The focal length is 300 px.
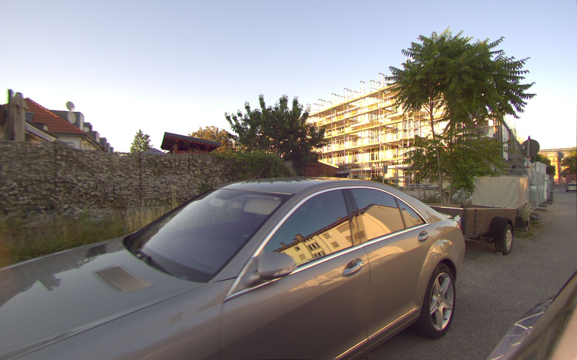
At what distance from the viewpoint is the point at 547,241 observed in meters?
7.17

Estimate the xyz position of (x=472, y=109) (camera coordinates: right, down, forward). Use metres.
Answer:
(6.93, -2.38, 11.02)

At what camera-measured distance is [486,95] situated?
9.42m

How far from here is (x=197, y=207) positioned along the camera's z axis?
277 centimetres

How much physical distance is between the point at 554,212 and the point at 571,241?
8.16 m

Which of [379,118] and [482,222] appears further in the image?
[379,118]

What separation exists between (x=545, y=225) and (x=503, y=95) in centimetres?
434

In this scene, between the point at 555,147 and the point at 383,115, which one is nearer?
the point at 383,115

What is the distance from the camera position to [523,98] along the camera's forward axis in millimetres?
9713

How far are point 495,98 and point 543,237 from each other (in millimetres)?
4085

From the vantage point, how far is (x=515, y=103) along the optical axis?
10.3 m

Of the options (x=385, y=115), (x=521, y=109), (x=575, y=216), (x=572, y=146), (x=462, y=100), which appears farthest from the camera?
(x=572, y=146)

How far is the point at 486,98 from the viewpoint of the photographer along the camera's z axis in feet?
31.1

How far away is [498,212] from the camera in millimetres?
6285

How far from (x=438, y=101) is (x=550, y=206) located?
1266cm

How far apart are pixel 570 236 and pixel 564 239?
0.67 meters

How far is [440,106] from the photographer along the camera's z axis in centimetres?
1028

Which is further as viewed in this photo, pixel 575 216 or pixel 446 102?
pixel 575 216

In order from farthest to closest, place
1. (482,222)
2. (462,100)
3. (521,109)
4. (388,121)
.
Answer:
1. (388,121)
2. (521,109)
3. (462,100)
4. (482,222)

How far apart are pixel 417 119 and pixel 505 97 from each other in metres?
22.5

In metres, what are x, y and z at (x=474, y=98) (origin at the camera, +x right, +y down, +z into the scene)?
(6.03, -2.40, 9.49)

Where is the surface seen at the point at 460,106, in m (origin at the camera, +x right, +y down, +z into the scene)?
(5.64, -2.16, 9.60)

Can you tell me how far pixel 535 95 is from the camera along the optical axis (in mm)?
9858
